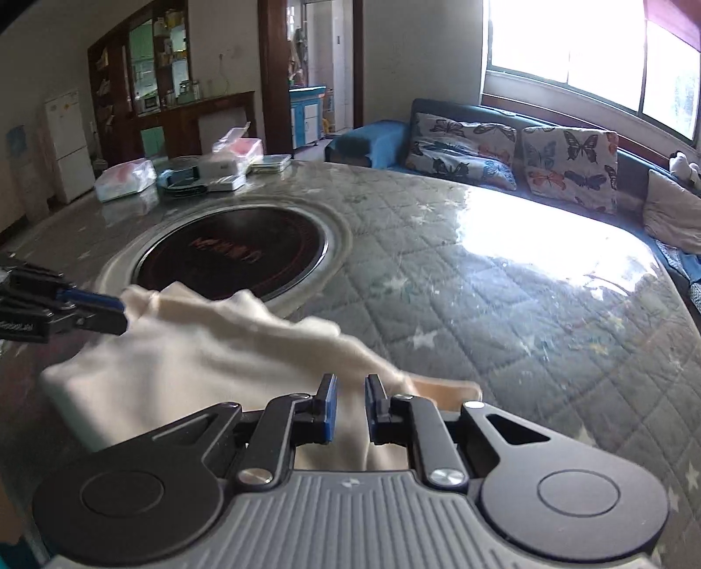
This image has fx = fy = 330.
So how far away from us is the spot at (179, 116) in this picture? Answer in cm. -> 172.2 cm
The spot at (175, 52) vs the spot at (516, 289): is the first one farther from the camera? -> Yes
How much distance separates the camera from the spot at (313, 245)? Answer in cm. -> 36.0 cm
